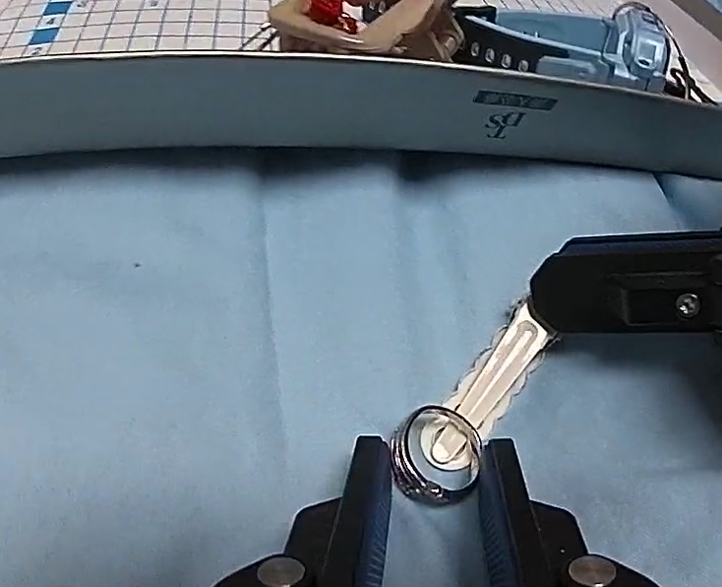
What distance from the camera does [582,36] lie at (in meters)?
0.18

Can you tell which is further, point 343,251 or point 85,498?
point 343,251

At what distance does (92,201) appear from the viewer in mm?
145

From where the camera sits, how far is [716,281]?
10.1 cm

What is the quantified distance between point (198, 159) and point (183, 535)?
10.3 centimetres

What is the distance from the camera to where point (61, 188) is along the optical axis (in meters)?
0.15

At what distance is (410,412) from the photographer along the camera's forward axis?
11.7 centimetres

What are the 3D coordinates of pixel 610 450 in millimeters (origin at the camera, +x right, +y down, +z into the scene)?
(51, 32, 115)

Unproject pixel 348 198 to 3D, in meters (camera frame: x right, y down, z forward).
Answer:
(-0.003, -0.025, 0.157)

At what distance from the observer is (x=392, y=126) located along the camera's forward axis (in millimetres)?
155

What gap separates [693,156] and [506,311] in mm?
100

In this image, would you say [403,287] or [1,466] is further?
[403,287]

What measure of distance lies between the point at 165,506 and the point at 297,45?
114 mm

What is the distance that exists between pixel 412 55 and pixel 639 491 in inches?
4.75

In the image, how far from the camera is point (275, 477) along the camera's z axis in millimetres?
102

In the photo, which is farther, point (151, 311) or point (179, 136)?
point (179, 136)

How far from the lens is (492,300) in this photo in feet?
0.46
